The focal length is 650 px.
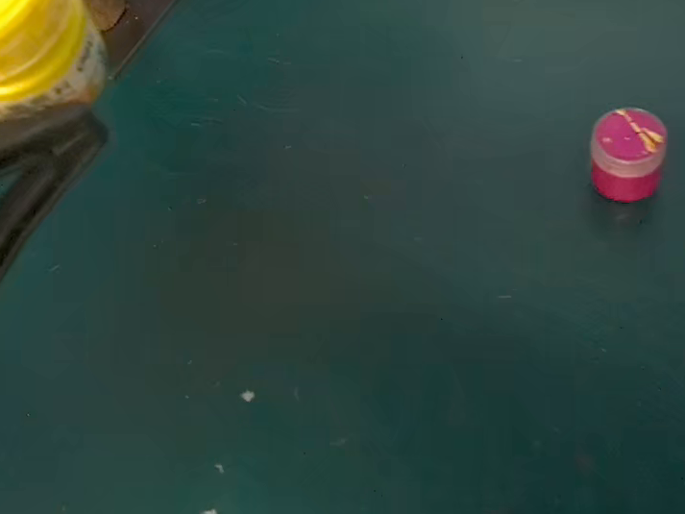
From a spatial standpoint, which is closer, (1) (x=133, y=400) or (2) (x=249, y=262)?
(1) (x=133, y=400)

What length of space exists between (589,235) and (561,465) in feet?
0.401

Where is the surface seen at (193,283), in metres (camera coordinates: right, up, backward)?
(-0.102, -0.015, -0.427)

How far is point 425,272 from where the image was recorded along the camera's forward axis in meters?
0.395

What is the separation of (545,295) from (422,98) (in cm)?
16.9

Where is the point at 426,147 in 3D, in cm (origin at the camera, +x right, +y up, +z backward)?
(5.3, 7.1, -44.7)

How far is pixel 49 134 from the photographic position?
0.130m

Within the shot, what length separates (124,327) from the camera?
421 millimetres

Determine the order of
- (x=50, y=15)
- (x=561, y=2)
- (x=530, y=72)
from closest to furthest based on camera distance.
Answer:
(x=50, y=15)
(x=530, y=72)
(x=561, y=2)

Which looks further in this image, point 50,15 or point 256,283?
point 256,283

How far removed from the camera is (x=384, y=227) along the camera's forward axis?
41.9 cm

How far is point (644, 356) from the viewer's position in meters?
0.344

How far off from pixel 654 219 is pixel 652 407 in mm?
102

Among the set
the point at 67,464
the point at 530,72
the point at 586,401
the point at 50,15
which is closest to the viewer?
the point at 50,15

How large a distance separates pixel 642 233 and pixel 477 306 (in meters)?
0.094

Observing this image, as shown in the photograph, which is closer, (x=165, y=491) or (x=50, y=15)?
(x=50, y=15)

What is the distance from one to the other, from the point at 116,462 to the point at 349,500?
13.8 cm

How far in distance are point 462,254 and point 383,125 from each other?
11.9cm

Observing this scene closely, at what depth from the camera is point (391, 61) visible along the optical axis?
0.501 metres

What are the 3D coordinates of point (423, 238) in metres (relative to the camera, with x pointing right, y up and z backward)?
(0.046, 0.013, -0.408)

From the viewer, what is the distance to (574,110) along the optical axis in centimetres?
43.6

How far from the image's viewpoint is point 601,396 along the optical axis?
339 millimetres

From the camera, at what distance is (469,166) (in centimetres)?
43.1
